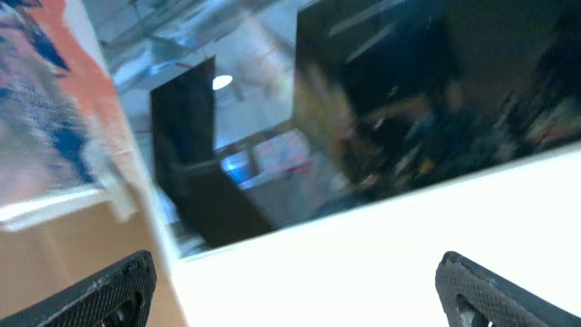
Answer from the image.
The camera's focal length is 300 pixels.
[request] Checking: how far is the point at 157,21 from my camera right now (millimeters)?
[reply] approximately 689 mm
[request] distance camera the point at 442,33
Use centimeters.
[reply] approximately 51.3 cm
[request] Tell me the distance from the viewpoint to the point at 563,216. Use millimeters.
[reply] approximately 470 mm
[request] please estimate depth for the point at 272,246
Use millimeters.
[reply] approximately 653 mm
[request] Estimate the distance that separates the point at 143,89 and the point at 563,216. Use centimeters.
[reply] approximately 88.7 cm
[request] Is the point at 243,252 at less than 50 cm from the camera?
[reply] no
